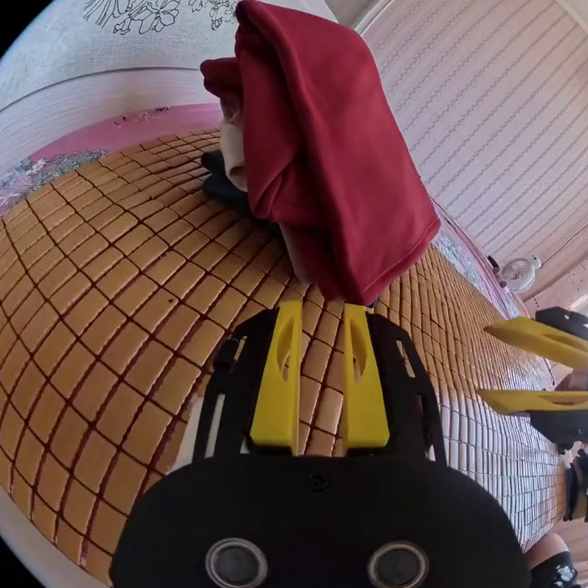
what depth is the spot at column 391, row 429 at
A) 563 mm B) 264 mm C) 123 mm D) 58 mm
D
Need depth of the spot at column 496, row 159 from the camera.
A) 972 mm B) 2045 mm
A
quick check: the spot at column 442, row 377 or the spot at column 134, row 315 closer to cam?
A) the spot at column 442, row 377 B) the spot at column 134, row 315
B
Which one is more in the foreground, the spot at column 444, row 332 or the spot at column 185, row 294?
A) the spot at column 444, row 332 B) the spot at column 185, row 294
B
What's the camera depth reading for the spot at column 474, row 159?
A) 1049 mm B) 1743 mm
A
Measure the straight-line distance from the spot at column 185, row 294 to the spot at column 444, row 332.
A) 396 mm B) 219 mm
A
